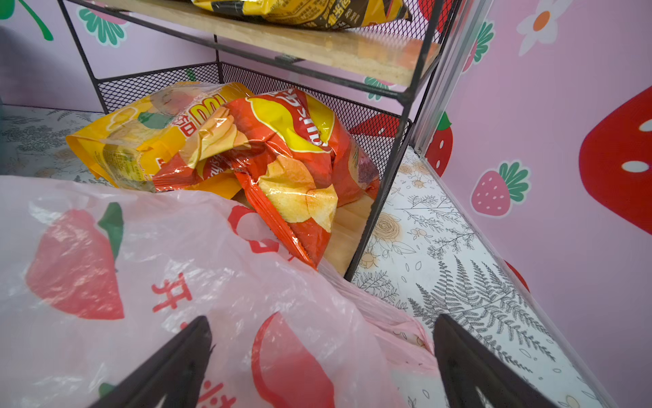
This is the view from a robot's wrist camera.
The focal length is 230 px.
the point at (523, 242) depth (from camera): 300 mm
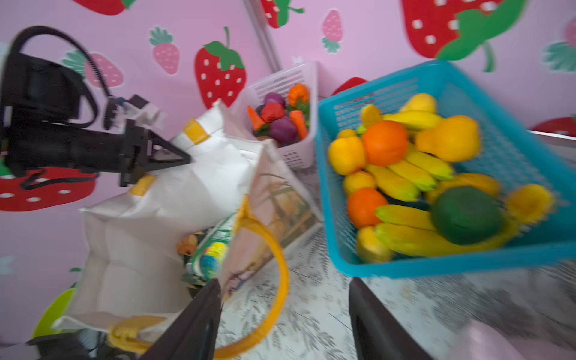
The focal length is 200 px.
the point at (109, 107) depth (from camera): 272 mm
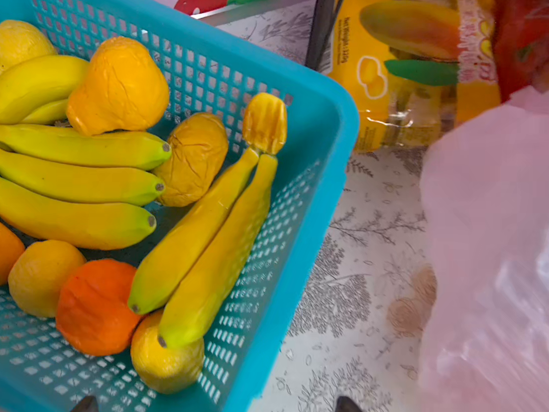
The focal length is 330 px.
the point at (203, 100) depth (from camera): 291 mm
